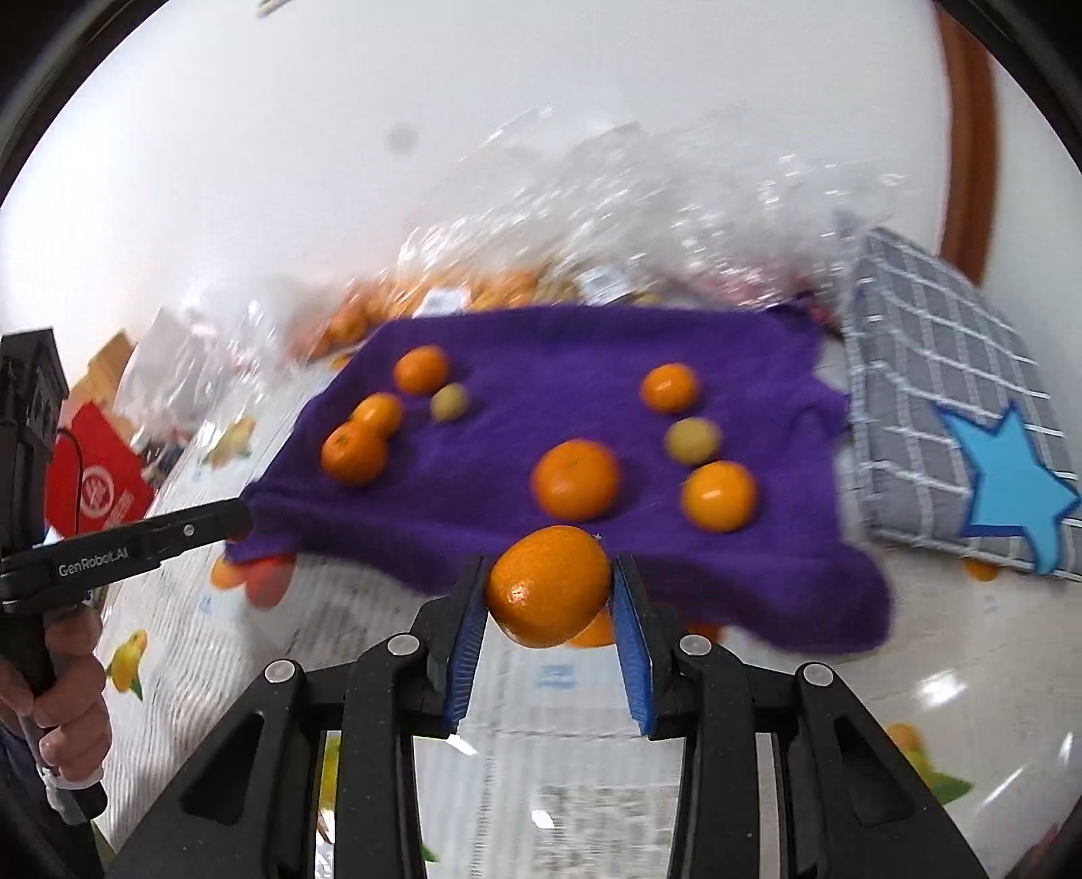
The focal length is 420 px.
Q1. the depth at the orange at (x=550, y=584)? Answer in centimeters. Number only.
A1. 10.6

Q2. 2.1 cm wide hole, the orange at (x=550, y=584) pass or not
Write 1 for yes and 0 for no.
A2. 0

